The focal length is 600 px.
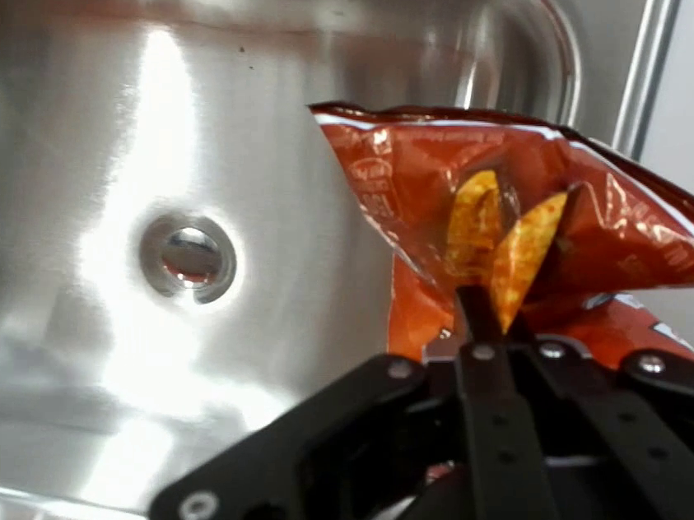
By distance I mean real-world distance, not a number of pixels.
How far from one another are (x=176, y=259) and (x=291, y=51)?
0.134m

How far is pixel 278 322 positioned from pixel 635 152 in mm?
206

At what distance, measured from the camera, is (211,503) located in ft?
0.287

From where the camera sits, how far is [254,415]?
1.190 feet

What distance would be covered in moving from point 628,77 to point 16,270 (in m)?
0.343

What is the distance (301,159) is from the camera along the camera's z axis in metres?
0.323

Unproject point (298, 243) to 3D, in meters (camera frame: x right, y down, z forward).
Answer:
(-0.027, -0.009, 0.335)

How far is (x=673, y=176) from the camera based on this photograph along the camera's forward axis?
9.56 inches

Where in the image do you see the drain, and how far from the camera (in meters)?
(192,256), 0.350 meters

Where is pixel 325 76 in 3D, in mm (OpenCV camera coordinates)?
(-11, -92, 307)

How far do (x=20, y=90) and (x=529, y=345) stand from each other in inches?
12.73

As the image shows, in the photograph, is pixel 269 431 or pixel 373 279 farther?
pixel 373 279

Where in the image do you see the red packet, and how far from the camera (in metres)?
(412, 185), 0.159 metres

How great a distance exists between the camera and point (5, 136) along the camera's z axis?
34.9 centimetres

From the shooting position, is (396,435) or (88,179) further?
(88,179)

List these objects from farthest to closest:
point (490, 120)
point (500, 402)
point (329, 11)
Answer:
point (329, 11) → point (490, 120) → point (500, 402)

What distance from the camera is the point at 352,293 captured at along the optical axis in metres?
0.333

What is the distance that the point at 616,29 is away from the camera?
0.234 metres

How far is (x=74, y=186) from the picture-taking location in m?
0.351
